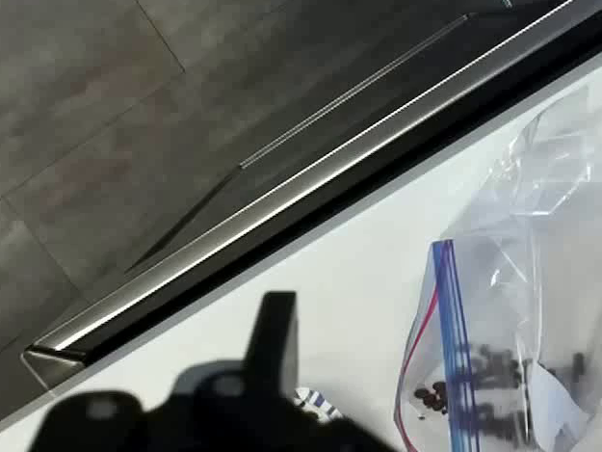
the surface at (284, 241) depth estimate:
56.2 centimetres
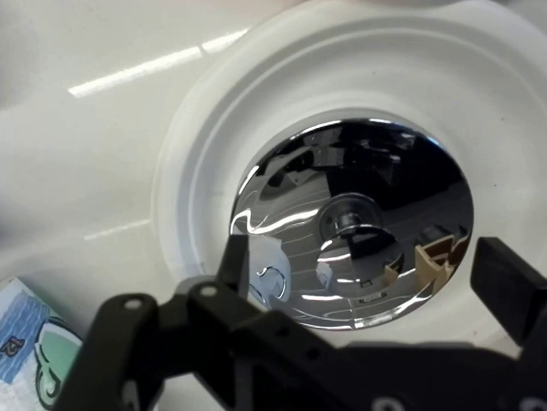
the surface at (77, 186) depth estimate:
22.2 centimetres
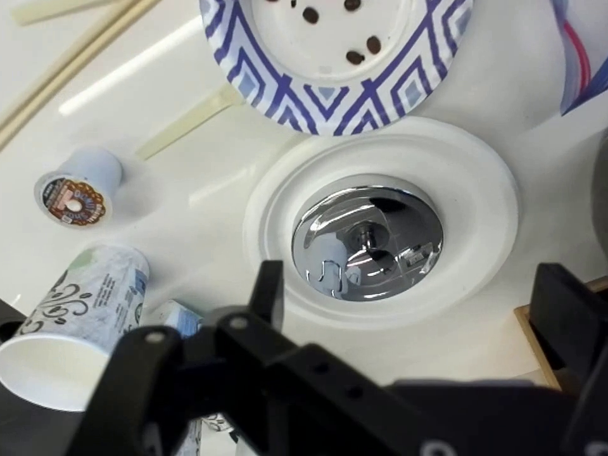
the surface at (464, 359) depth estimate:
51.3 centimetres
